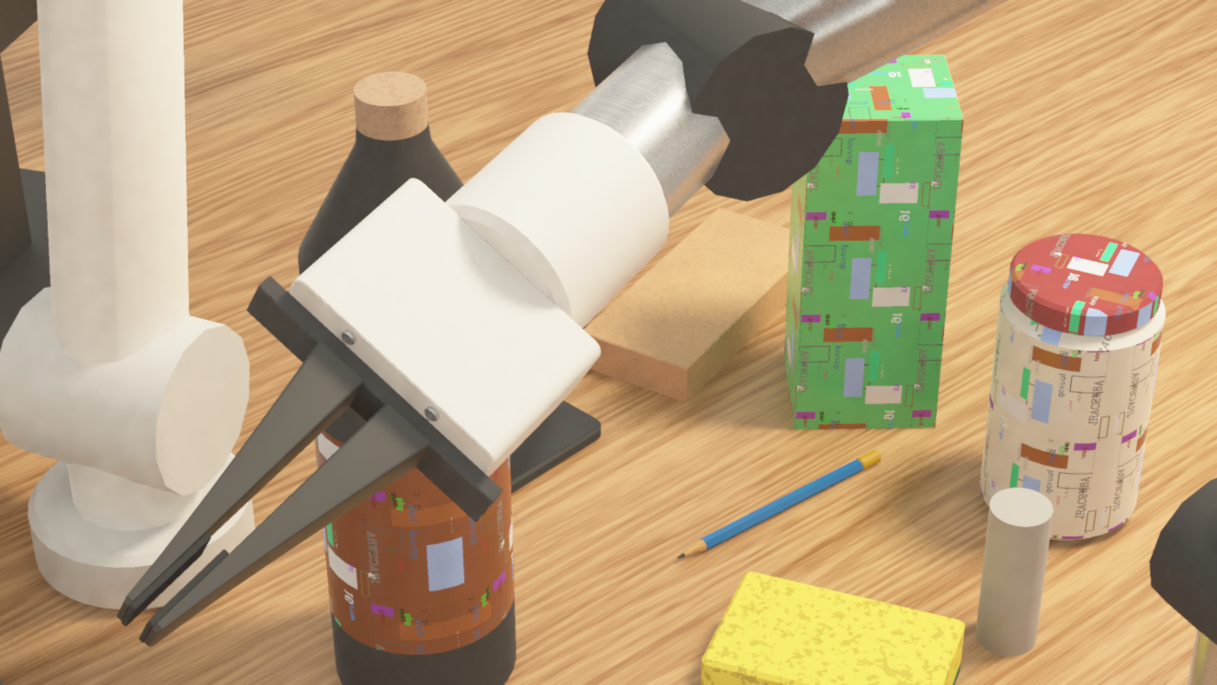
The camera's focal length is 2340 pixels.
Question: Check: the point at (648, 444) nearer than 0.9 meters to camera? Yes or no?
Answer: no

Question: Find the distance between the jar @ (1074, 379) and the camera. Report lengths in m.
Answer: The depth is 1.15 meters.

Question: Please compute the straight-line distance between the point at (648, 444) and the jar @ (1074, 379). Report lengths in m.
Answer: roughly 0.25 meters

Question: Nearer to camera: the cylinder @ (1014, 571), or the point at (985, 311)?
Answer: The cylinder @ (1014, 571) is closest.

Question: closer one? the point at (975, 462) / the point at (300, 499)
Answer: The point at (300, 499) is the nearer one.

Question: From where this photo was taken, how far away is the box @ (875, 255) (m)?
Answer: It's about 1.23 meters away.

